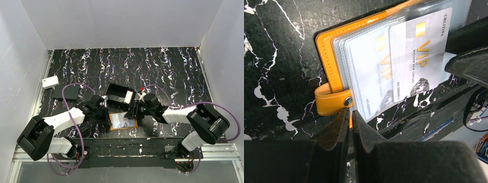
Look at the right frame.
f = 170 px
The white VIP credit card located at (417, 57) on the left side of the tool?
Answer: no
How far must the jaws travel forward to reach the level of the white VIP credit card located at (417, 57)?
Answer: approx. 4 cm
